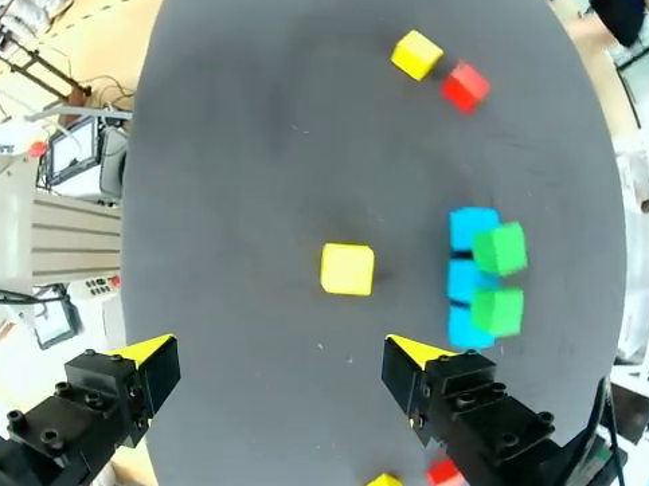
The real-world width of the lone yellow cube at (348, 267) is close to 35 millimeters.
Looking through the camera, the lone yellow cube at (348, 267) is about 179 millimeters away.
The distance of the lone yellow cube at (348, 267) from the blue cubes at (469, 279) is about 96 millimeters.
